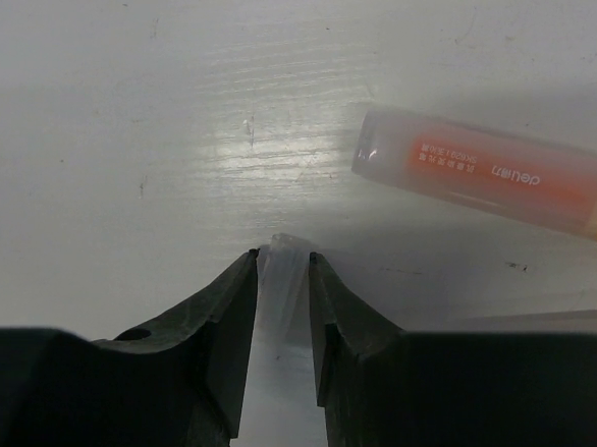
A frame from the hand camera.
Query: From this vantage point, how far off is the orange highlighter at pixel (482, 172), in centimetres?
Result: 12.1
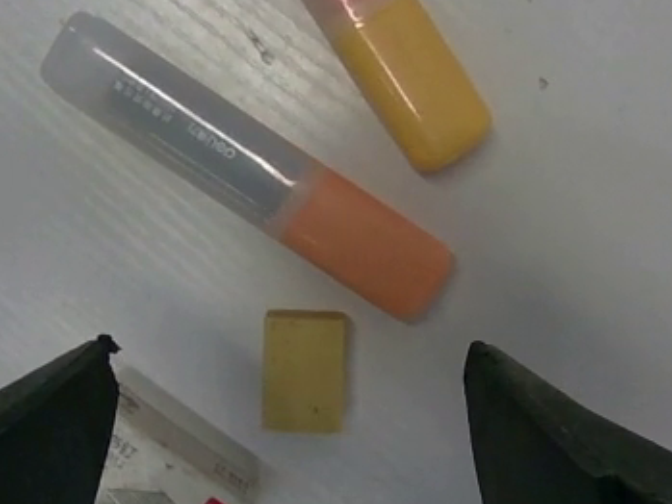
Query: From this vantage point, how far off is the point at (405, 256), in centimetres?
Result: 19.4
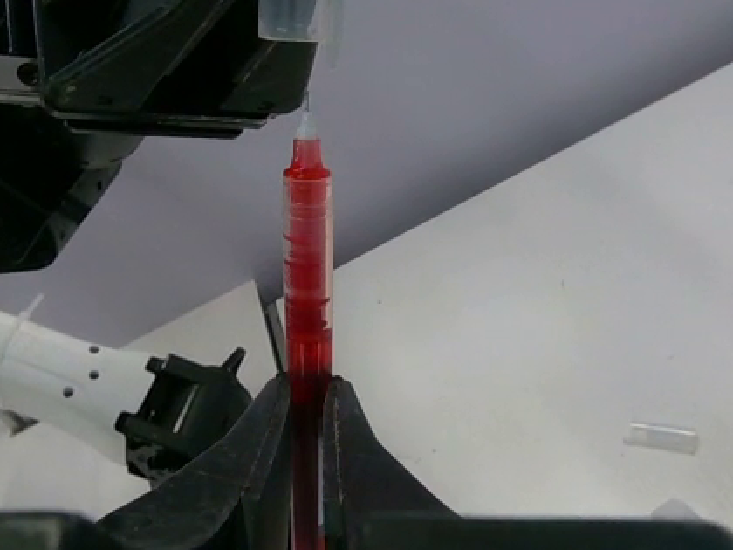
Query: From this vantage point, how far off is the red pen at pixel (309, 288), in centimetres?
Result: 13.3
